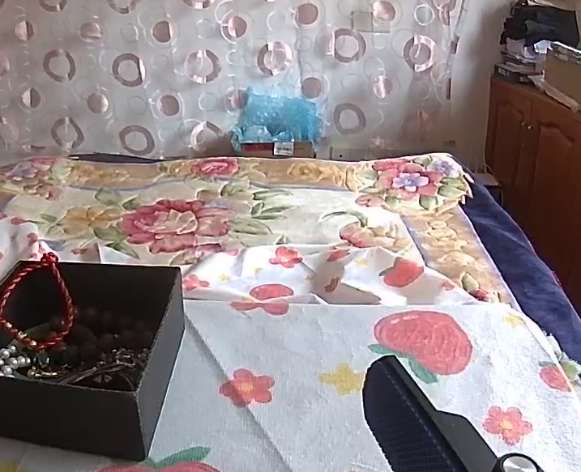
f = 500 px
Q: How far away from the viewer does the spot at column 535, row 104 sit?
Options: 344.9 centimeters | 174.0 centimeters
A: 174.0 centimeters
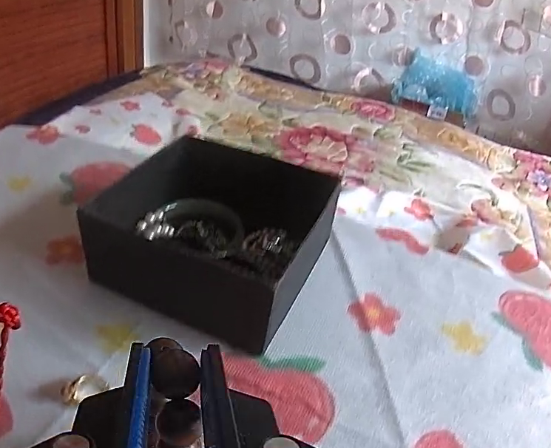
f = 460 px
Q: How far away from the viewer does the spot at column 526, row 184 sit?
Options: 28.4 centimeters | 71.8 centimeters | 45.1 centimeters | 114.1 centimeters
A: 114.1 centimeters
